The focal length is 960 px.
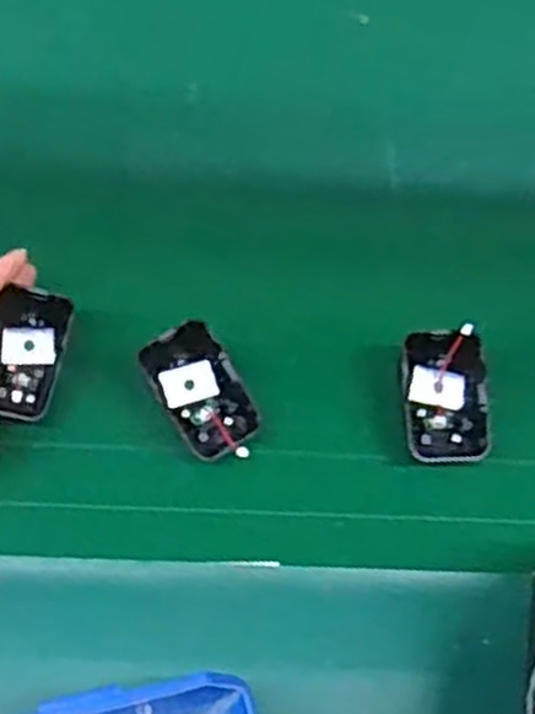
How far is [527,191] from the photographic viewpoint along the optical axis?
2.041 feet

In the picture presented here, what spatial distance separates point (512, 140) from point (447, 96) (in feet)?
0.18

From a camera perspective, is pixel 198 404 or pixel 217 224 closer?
pixel 198 404

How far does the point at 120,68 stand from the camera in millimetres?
650

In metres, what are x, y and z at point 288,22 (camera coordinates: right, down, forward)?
(0.013, -0.230, 0.690)

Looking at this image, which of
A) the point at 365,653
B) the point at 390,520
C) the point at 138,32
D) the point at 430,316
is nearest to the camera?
the point at 365,653

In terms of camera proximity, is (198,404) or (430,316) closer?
(198,404)

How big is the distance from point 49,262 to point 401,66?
0.28 metres

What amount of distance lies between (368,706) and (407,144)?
35.5 centimetres

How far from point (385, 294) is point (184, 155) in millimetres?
158

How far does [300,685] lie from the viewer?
18.12 inches

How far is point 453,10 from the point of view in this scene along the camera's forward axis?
2.281 ft

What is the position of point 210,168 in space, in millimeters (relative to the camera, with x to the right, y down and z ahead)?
(-37, -120, 624)

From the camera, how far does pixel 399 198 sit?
0.62 meters

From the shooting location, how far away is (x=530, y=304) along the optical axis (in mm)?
584

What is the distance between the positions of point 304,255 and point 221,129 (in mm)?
107

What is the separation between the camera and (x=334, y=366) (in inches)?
22.20

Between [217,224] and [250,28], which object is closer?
[217,224]

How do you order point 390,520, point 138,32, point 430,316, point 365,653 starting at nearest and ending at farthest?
point 365,653 → point 390,520 → point 430,316 → point 138,32

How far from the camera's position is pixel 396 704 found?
1.502ft

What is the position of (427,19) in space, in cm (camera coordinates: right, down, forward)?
(10.8, -23.0, 69.2)

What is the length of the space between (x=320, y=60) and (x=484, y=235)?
0.17 meters

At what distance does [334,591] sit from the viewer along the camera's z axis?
480 mm
